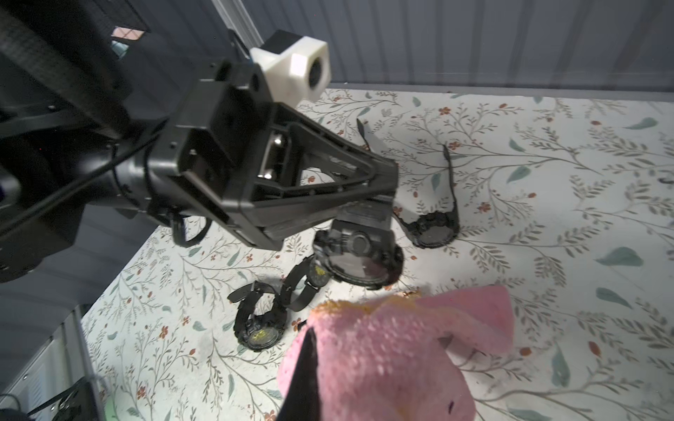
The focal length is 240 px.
Which one is less deep in the scene, the black watch seen at (358, 253) or pixel (323, 289)?

The black watch seen at (358, 253).

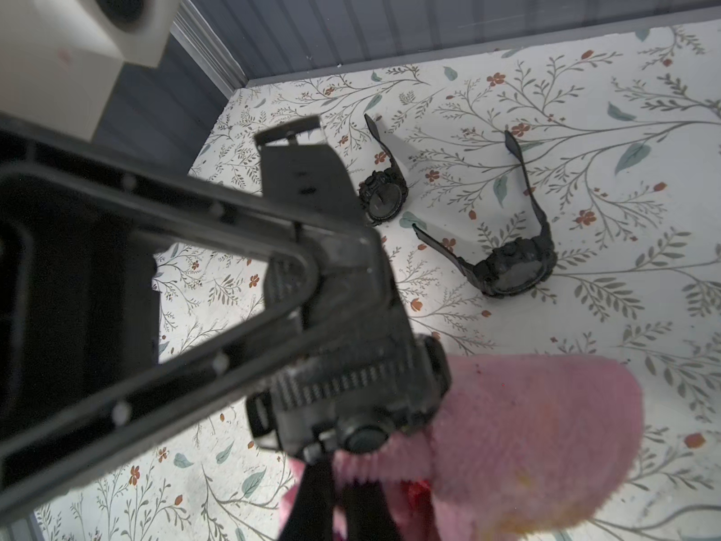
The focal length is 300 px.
Which one is less deep in the scene, pixel (672, 51) or the black watch seen at (516, 268)?

The black watch seen at (516, 268).

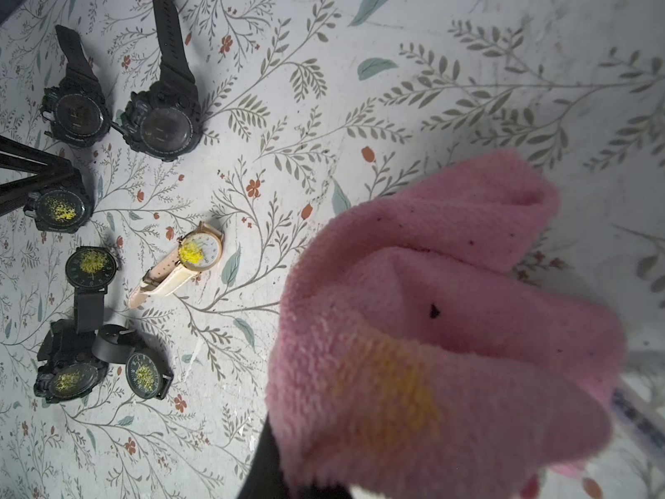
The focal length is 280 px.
Which one is less deep in the scene, pixel (283, 186) or pixel (270, 464)?

Pixel (270, 464).

